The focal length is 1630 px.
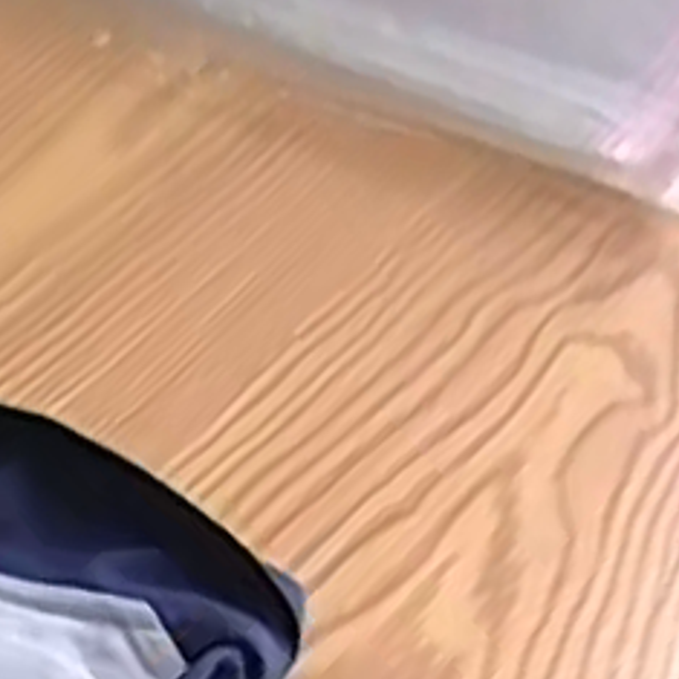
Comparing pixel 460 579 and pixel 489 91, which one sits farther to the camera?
pixel 489 91

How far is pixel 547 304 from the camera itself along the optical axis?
0.577 m

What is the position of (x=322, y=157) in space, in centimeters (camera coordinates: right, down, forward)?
(-0.7, -6.8, 61.0)

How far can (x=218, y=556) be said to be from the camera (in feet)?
1.457

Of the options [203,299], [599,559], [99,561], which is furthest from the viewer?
[203,299]

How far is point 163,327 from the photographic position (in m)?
0.529

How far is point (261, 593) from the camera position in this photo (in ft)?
1.442

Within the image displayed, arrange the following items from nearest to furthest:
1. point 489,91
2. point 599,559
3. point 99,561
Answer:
point 99,561 < point 599,559 < point 489,91

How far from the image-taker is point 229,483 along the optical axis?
1.617 feet

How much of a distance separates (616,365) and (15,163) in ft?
0.734

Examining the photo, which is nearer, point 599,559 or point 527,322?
point 599,559

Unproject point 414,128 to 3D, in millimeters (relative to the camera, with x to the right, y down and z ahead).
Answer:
(28, -79, 618)

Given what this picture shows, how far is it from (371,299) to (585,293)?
8.5 cm

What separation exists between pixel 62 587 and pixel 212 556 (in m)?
0.042

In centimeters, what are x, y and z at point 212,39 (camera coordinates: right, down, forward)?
(-5.0, -11.8, 63.6)

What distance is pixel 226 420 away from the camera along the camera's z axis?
1.679 feet

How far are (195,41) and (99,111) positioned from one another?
53 millimetres

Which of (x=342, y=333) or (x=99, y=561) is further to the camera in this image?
(x=342, y=333)

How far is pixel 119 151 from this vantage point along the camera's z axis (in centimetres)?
58.8

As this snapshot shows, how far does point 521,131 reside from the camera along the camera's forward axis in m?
0.616

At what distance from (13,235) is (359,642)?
19.4cm

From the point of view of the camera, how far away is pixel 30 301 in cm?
52.7

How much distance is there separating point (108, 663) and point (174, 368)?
12.2cm
